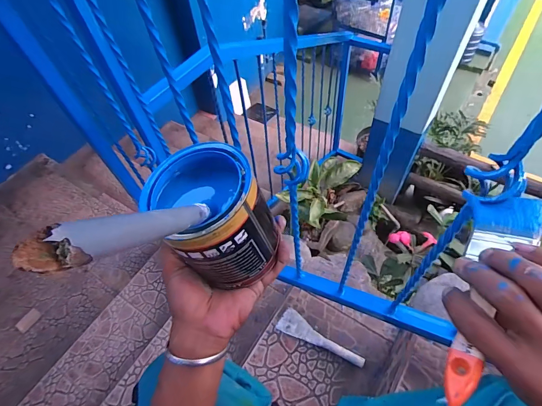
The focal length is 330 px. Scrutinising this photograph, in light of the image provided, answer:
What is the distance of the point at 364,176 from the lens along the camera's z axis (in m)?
2.634

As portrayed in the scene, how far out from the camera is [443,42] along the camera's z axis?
1627mm

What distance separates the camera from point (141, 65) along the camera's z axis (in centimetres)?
76.6

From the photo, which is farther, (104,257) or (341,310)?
(104,257)

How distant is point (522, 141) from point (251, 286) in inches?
11.42

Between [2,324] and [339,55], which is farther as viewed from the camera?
[339,55]

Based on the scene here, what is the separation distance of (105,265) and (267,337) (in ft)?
3.426

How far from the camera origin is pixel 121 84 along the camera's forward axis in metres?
0.729

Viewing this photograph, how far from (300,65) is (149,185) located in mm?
1440

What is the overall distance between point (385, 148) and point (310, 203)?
3.033 feet

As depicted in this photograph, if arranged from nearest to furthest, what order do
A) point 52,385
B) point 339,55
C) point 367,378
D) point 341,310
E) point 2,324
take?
point 367,378 < point 341,310 < point 52,385 < point 2,324 < point 339,55

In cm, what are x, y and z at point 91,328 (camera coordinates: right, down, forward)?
(-71.1, 49.9, 129.5)

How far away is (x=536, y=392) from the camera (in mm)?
210

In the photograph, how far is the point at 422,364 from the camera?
0.699 meters

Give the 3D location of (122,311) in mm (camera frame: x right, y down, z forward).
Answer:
(-610, 447, 1341)

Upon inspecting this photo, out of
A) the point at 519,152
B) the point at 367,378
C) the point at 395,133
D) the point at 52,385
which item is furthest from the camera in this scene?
the point at 395,133

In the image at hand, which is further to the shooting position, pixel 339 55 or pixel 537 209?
pixel 339 55

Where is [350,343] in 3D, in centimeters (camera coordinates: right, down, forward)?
(21.2, 37.2, 86.8)

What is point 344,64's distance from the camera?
2061 mm

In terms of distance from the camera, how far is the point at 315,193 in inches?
69.46

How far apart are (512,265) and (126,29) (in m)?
0.797

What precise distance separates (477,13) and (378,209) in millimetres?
1481

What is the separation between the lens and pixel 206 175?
376mm
